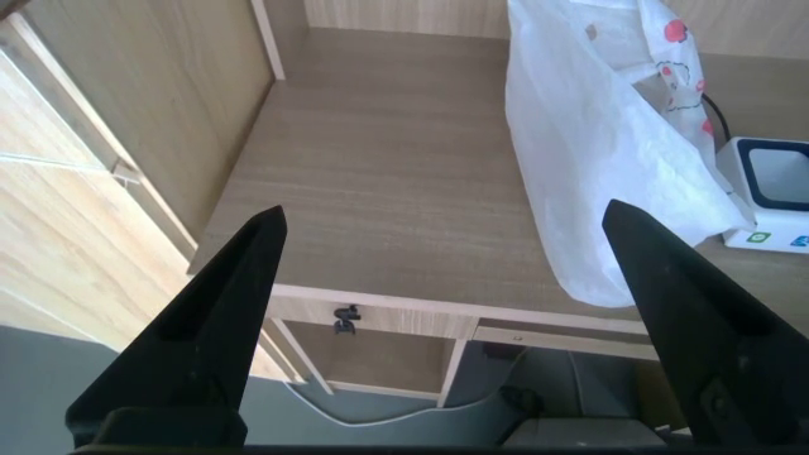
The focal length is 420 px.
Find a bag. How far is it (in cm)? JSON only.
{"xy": [611, 125], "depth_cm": 29.7}
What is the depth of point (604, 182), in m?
0.31
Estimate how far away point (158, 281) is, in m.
0.56
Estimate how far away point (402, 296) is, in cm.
41.0
